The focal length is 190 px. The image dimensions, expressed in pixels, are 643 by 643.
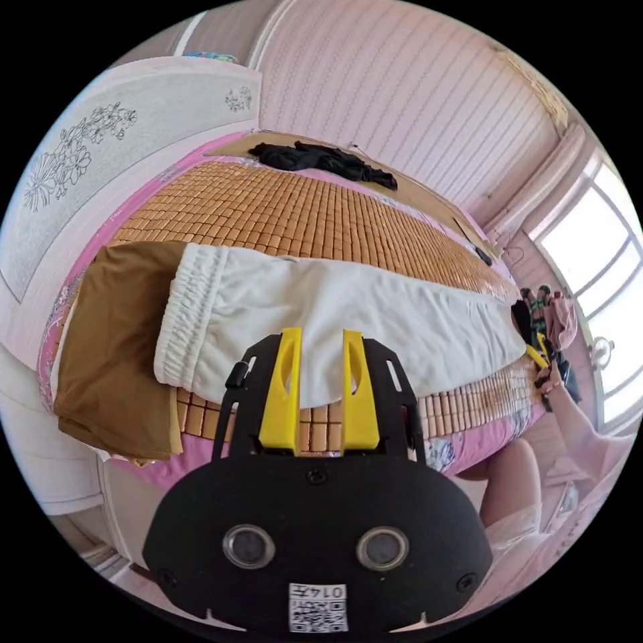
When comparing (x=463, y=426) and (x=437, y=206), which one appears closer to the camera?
(x=463, y=426)

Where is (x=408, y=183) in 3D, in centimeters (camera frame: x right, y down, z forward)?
(72.3, -121.9, 120.9)

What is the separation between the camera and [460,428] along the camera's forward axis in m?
0.325

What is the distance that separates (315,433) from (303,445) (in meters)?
0.026

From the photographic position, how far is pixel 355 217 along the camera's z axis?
580mm

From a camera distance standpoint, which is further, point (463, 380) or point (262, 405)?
point (463, 380)

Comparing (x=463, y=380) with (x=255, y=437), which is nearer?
(x=255, y=437)

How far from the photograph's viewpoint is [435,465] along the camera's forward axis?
281 mm

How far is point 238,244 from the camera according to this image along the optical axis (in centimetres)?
37.8

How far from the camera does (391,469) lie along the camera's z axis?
47mm

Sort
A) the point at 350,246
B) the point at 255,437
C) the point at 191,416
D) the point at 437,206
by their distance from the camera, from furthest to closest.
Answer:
the point at 437,206
the point at 350,246
the point at 191,416
the point at 255,437

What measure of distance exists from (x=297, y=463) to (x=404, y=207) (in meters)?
1.118

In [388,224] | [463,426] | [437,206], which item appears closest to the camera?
[463,426]

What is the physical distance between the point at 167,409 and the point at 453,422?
53.2cm

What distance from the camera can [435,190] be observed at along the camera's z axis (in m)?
1.467

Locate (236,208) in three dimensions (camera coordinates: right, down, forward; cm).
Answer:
(-24.6, -33.8, 43.7)

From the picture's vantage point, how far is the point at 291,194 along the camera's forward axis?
542 mm

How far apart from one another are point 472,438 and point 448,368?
21.8cm

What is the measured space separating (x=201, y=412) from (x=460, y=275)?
0.941 m

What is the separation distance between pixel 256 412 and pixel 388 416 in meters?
0.054

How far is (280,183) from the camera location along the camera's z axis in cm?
56.9

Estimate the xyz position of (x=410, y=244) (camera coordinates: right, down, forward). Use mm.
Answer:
(323, -311, 615)

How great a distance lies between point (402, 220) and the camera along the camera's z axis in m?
0.705
